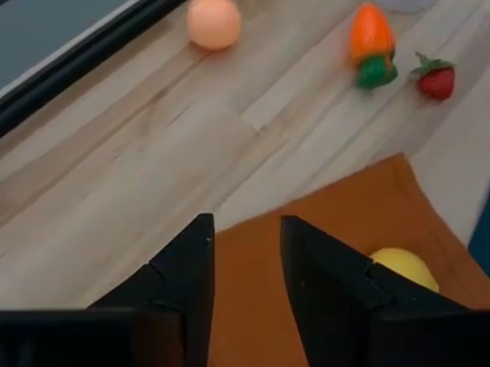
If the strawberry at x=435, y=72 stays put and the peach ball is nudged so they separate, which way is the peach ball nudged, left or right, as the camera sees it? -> left
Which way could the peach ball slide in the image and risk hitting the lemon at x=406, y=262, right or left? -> right
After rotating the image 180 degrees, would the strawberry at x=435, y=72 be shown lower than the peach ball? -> no
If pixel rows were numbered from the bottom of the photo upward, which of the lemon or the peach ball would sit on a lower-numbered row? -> the lemon
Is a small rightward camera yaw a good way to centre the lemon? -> yes
